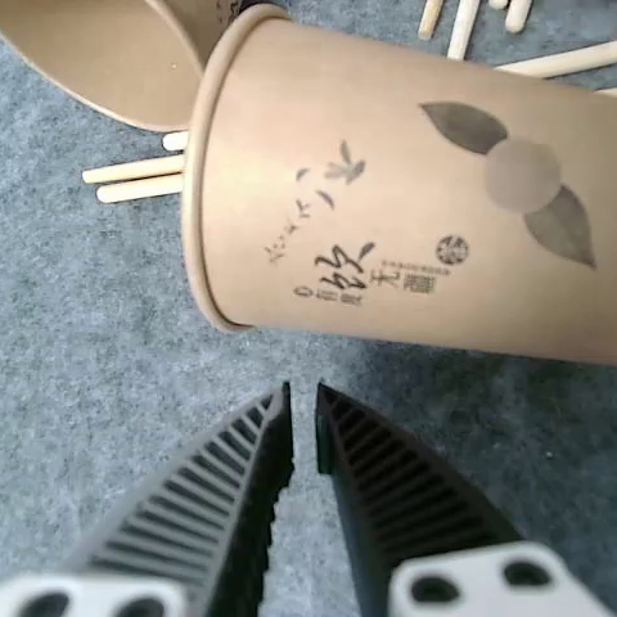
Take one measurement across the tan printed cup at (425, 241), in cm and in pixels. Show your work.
True span ~ 5.0 cm
Edge pixels: (402, 341), (467, 63)
Span in pixels = sqrt((467 - 402)**2 + (341 - 63)**2) = 285 px
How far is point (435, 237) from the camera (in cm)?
9.2
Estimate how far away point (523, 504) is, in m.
0.133
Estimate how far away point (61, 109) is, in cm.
19.9
